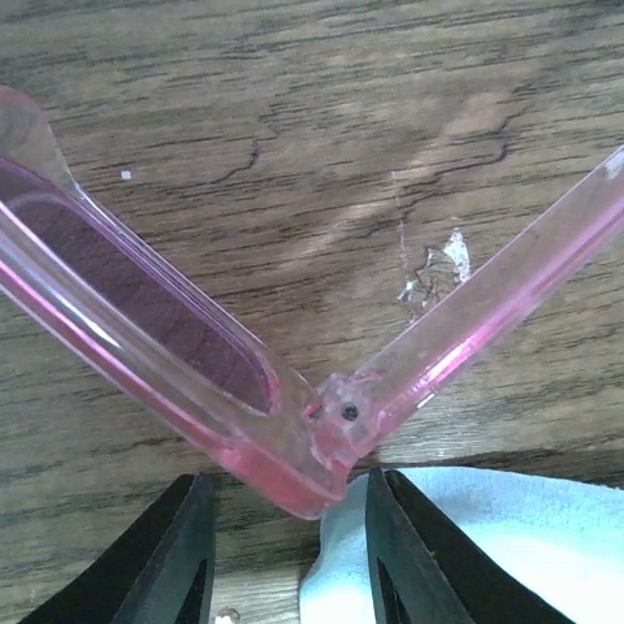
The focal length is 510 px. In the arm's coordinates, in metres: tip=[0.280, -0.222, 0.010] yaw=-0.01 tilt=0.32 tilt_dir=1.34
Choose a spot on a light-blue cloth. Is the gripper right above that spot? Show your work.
Light-blue cloth: at (609, 555)
Spot straight below the gripper: (290, 493)
Error right in the picture ≈ 0.064 m
Error up in the picture ≈ -0.015 m
Picture right, in the arm's axes = (cos(yaw), sin(yaw)) = (cos(-0.01), sin(-0.01)) = (1.000, -0.010)
Picture up, in the arm's axes = (-sin(yaw), cos(yaw)) = (0.010, 1.000)
Move = error right × picture right + error up × picture up = 0.064 × (1.000, -0.010) + (-0.015) × (0.010, 1.000) = (0.064, -0.016) m
Goal = tip + move = (0.280, -0.222) + (0.064, -0.016) = (0.344, -0.238) m
Distance to move = √(0.064² + (-0.016)²) = 0.066 m
Lined up (within 0.02 m)? 0.066 ≥ 0.02, so no
